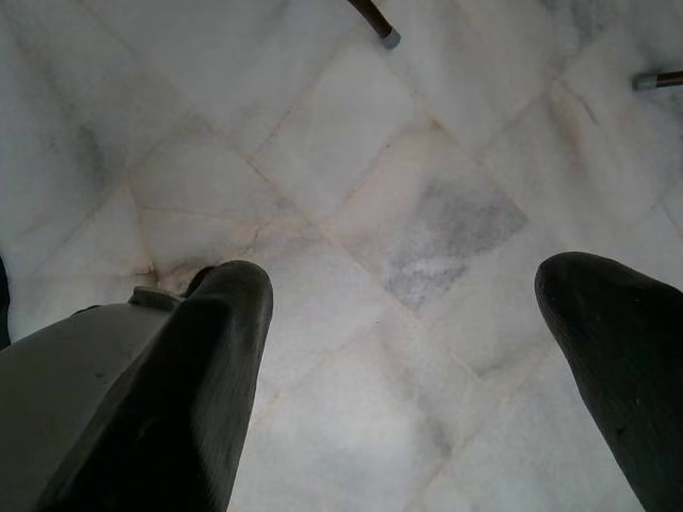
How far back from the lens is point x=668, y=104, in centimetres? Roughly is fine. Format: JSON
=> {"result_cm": 72}
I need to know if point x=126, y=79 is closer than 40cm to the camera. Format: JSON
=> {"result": false}
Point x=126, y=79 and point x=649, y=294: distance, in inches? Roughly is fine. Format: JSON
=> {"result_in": 26}
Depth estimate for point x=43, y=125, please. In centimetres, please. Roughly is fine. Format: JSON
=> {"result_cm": 57}
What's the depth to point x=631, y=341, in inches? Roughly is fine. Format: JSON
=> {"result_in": 3}
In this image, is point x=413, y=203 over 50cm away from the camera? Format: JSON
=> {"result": true}
